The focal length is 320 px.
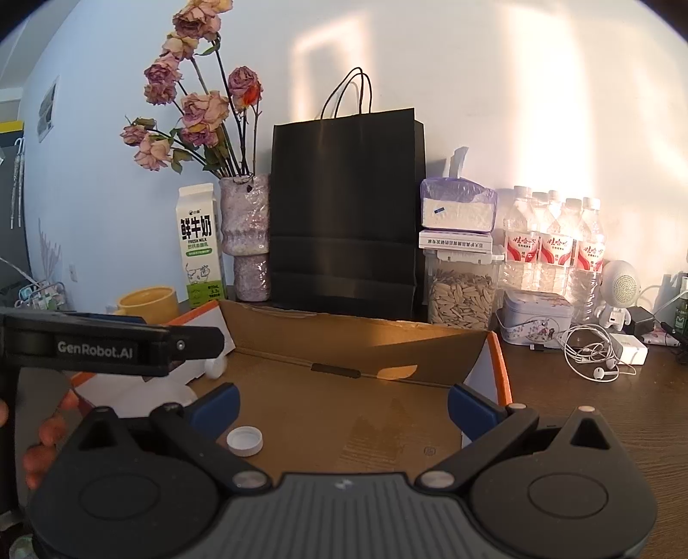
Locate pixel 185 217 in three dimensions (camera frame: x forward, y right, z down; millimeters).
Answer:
(516, -291, -169)

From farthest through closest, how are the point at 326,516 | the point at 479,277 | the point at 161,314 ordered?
the point at 479,277 > the point at 161,314 > the point at 326,516

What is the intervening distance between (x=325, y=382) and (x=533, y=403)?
0.23 m

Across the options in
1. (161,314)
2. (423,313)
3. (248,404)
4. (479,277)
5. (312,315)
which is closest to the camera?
(248,404)

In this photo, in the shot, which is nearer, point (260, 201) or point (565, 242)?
point (565, 242)

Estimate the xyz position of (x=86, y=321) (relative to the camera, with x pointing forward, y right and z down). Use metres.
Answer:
(0.117, -0.125, 0.006)

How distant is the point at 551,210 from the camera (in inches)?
16.96

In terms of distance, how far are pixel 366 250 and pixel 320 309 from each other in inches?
5.24

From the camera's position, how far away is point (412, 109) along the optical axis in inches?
14.73

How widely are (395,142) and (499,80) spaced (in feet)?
0.83

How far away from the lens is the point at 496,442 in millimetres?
68

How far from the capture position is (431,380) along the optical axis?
0.33 m

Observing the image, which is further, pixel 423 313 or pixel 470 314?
pixel 423 313

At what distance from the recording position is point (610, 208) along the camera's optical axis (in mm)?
396

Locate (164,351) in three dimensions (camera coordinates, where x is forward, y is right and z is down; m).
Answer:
(0.136, -0.087, 0.020)

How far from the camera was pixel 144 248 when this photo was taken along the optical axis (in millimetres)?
861

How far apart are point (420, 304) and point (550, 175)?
328 millimetres

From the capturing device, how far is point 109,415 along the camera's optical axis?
6.8 centimetres

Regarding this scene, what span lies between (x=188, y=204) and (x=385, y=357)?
0.45 m

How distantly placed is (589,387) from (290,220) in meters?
0.51

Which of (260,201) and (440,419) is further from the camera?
(260,201)

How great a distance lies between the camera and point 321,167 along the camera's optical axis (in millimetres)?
474

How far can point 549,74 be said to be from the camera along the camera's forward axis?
0.36 meters
